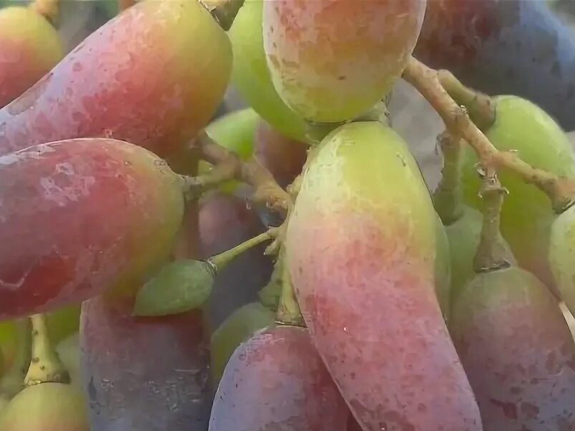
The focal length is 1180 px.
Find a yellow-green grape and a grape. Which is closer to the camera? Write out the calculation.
Yellow-green grape: pixel (523, 195), depth ≈ 15.4 cm
Grape: pixel (382, 301), depth ≈ 12.2 cm
Depths: 12.2 < 15.4
Closer to the camera: grape
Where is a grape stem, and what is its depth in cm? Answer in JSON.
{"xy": [483, 144], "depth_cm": 14.6}
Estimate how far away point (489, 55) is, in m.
0.163
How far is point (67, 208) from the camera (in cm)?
12.6
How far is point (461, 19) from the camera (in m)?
0.160
